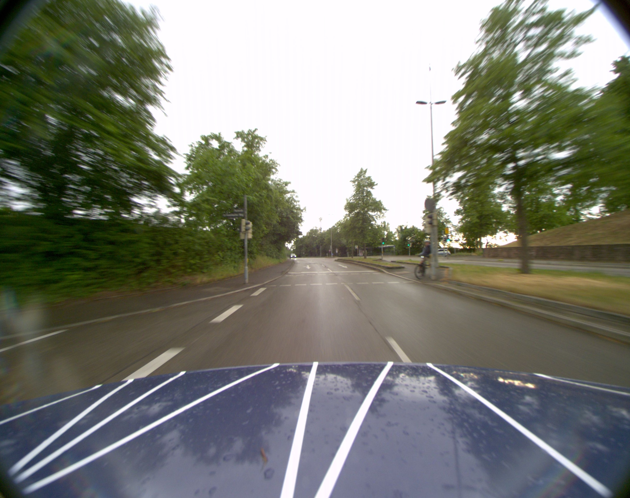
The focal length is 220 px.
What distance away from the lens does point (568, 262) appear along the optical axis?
17212mm

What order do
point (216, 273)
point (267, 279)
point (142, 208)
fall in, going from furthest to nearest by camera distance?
1. point (267, 279)
2. point (216, 273)
3. point (142, 208)

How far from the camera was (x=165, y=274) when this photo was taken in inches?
349

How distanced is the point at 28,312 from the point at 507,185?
50.2 ft

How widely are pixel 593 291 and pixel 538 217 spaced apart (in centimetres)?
3668

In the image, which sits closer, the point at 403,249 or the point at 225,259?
the point at 225,259

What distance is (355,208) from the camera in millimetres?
27195

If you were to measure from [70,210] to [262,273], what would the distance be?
32.2ft

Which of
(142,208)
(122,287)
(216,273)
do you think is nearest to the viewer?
(122,287)

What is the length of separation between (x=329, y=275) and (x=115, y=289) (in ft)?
35.0

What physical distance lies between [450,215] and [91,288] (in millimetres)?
53741

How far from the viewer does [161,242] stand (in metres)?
8.49

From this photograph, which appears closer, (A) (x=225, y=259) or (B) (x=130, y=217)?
(B) (x=130, y=217)

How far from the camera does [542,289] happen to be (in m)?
6.40

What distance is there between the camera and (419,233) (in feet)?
164

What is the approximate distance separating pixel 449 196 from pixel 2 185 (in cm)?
1641

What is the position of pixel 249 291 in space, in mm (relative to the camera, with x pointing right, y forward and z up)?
(-2821, 9395, -1706)

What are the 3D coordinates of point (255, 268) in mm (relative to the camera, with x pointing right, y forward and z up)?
(-4624, 16866, -1299)

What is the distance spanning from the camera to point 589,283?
710 centimetres

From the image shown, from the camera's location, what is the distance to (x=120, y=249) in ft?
25.4

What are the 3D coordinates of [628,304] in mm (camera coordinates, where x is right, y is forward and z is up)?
(6577, 4656, -1109)

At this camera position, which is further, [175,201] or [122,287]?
[175,201]

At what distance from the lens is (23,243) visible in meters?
5.85
